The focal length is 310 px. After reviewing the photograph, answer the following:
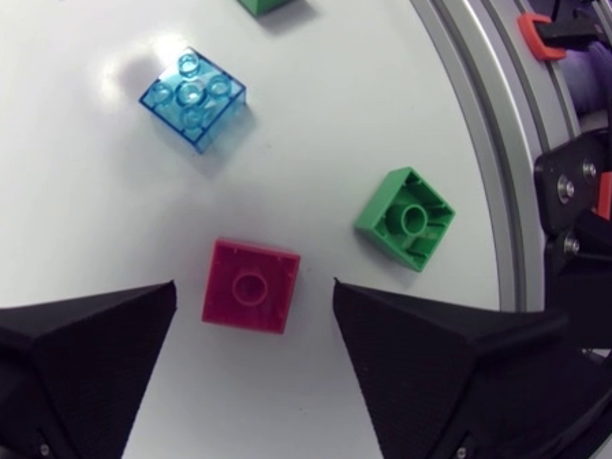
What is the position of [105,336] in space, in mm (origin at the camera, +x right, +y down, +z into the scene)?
(-43, 25, 55)

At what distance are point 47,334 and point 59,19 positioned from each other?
0.174m

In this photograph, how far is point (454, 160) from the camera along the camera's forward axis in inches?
5.99

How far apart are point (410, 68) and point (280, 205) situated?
102 mm

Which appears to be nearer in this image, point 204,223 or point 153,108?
point 153,108

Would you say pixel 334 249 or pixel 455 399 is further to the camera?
pixel 334 249

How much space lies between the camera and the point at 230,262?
0.360ft

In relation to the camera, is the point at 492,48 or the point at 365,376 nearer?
the point at 365,376

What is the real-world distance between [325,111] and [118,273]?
0.396 ft

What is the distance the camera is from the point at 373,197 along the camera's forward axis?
5.42 inches

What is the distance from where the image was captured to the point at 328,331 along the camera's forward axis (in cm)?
14.2

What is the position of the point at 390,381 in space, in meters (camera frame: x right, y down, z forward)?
(0.024, 0.041, 0.075)

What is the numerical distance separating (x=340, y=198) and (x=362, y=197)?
1.1 centimetres

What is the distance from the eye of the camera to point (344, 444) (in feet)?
0.499

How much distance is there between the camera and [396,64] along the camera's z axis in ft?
0.465

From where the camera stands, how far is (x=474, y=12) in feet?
0.357

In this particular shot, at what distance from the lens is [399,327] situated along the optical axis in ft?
0.240
